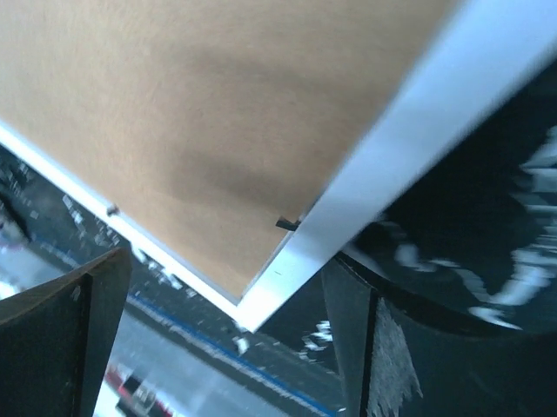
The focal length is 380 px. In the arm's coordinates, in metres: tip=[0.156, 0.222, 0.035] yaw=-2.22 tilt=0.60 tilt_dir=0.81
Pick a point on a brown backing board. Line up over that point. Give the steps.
Brown backing board: pixel (200, 102)
Spot straight below the gripper: (251, 225)
Gap right in the picture ≈ -0.021 m
Gap up in the picture ≈ 0.053 m
Picture right, in the arm's axes = (cos(yaw), sin(yaw)) = (cos(-2.22), sin(-2.22)) = (-0.605, -0.797)
Picture up, in the arm's axes = (-sin(yaw), cos(yaw)) = (0.797, -0.605)
Move = gap right · picture right + gap up · picture up = -0.021 · (-0.605, -0.797) + 0.053 · (0.797, -0.605) = (0.055, -0.015) m
Goal = tip + move = (0.156, 0.222) + (0.055, -0.015) = (0.211, 0.207) m
Distance to move = √(0.055² + (-0.015)²) = 0.057 m
Lined up to begin with (within 0.02 m)? 0.057 ≥ 0.02, so no
